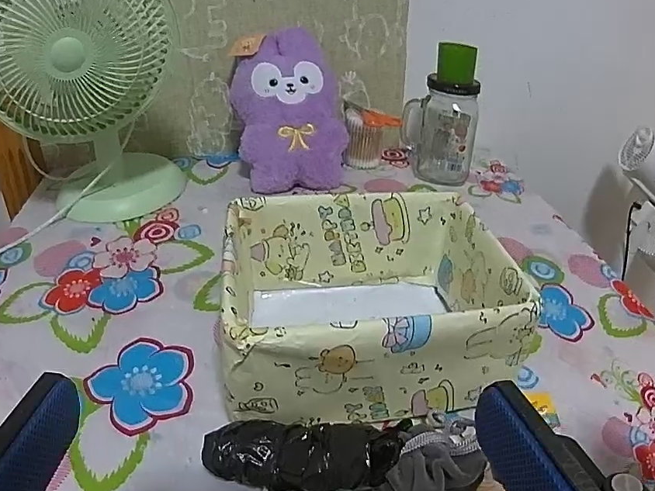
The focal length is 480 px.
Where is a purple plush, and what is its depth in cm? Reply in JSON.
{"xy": [284, 91], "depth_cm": 56.9}
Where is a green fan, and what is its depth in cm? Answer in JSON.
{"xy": [73, 36], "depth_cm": 38.8}
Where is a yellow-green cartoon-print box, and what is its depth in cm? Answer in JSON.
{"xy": [409, 364], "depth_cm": 27.1}
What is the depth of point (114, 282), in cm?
44.5
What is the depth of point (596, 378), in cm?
31.7
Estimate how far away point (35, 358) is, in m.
0.354
